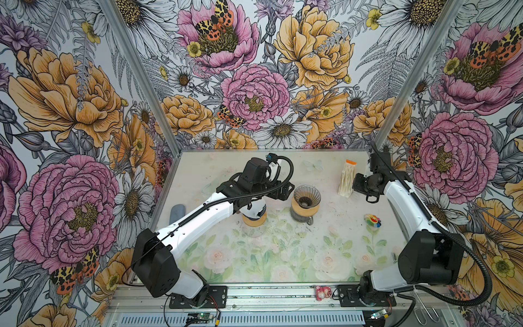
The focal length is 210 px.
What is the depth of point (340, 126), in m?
1.16
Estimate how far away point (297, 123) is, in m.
1.12
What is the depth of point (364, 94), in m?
1.01
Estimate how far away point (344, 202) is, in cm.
101.9
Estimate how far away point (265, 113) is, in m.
1.09
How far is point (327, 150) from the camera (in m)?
1.30
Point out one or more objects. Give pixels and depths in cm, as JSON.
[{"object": "grey glass dripper cone", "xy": [309, 197], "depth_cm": 89.7}]
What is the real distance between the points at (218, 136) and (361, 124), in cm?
81.2
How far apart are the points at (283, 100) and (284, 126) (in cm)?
15.8
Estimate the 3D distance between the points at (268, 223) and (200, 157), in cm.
56.7
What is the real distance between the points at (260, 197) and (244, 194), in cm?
12.6
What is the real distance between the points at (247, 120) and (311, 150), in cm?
44.7
